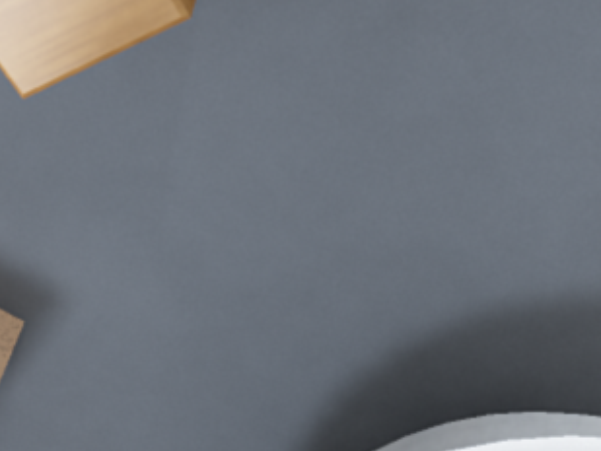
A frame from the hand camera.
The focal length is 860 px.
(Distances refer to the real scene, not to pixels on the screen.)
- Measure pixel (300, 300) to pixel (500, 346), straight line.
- 58 mm
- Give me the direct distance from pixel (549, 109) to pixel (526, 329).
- 65 mm
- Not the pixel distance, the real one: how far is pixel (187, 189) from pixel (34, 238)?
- 41 mm
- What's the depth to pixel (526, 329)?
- 230 mm
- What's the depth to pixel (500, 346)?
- 233 mm
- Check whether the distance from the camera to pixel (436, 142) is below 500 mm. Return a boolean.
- true
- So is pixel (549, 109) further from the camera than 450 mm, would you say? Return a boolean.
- false
